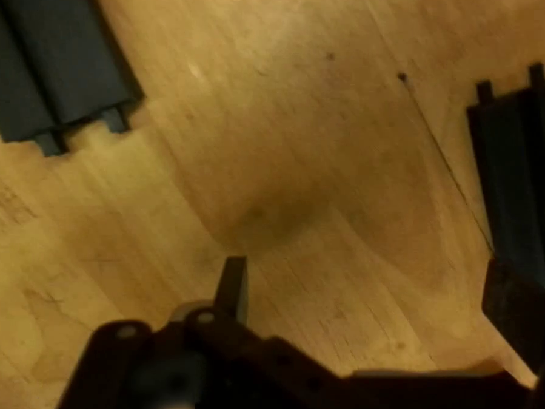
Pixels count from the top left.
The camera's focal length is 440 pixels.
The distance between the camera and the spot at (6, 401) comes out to 291 mm.
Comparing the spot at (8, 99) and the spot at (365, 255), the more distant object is the spot at (365, 255).
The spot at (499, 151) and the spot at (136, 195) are 227 mm apart.
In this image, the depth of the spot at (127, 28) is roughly 255 mm.
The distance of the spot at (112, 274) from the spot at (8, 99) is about 115 mm.
